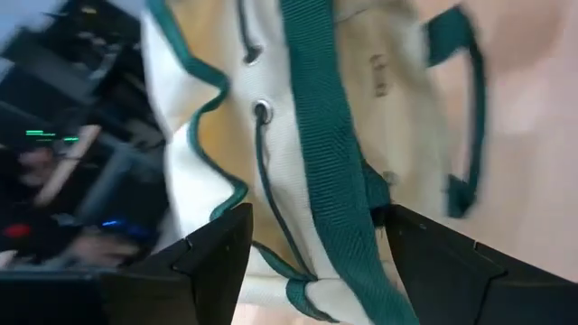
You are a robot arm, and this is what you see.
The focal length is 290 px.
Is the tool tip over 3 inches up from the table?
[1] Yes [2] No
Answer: [1]
